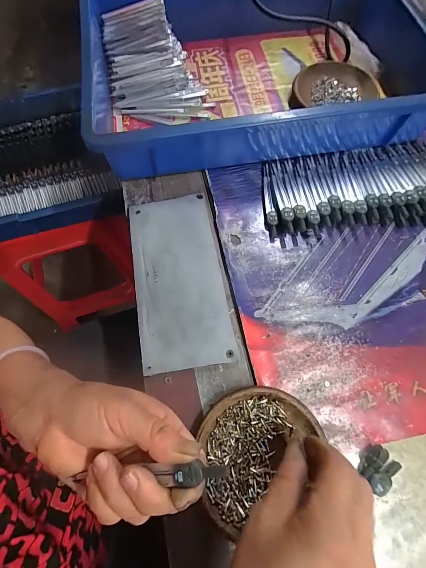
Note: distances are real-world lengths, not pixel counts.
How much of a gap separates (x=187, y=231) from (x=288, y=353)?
0.173m

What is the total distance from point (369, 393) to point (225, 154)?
0.988 ft

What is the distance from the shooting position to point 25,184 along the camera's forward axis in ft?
1.693

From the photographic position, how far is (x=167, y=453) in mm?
178

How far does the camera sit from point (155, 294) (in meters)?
0.307

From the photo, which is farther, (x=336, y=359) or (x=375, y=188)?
(x=375, y=188)

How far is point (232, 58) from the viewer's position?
0.443 metres

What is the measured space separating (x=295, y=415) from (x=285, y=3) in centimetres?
61.9

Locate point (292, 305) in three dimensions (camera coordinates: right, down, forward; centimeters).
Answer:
(8.5, 2.2, 31.5)

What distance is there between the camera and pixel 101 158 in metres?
0.541

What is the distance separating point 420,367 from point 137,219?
337 millimetres

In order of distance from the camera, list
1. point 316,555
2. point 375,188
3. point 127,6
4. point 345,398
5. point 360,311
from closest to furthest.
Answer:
point 316,555
point 345,398
point 360,311
point 375,188
point 127,6

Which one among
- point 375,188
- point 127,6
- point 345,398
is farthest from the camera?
point 127,6

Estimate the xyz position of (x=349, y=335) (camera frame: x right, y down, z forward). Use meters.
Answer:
(0.140, 0.053, 0.306)

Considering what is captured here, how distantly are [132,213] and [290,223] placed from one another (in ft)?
0.608

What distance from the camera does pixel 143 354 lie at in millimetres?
285

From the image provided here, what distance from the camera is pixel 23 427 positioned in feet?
0.702

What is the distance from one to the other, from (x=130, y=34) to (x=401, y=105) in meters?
0.361

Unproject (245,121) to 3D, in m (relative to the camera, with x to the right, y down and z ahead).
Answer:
(0.033, -0.171, 0.300)

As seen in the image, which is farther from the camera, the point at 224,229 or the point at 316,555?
the point at 224,229

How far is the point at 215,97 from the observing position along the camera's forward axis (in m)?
0.415

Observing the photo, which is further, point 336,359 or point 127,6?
point 127,6

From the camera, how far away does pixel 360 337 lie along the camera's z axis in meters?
0.306
